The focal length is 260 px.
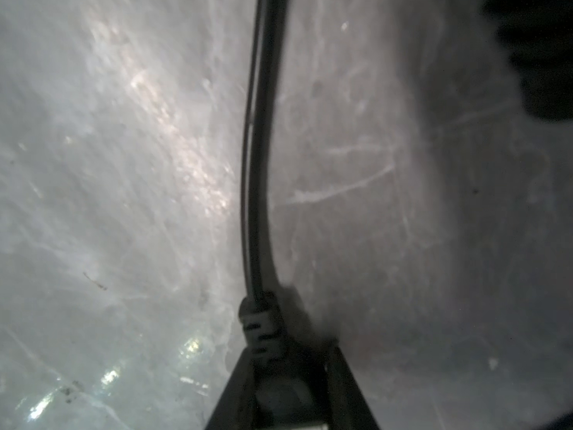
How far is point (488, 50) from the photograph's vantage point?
5.0 cm

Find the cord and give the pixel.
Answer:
(258,169)

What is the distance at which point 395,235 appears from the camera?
68 millimetres

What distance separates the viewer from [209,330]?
8.7 cm

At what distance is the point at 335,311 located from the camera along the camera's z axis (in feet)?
0.263

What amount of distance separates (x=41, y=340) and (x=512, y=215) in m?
0.154

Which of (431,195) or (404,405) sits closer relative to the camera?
(431,195)

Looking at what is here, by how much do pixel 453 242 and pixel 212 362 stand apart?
0.087 meters

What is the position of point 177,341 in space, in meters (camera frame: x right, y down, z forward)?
(-0.038, 0.041, 0.090)

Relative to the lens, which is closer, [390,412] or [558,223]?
[558,223]

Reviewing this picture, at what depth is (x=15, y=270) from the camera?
0.081 metres

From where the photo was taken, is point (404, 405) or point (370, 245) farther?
point (404, 405)

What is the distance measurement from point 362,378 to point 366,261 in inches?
1.90

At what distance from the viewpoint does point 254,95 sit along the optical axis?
2.18 inches

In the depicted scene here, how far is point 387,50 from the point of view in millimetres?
51

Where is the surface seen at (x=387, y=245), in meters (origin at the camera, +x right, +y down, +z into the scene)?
(0.027, 0.008, 0.069)

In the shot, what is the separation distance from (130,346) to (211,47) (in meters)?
0.095

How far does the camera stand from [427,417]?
10.2 centimetres
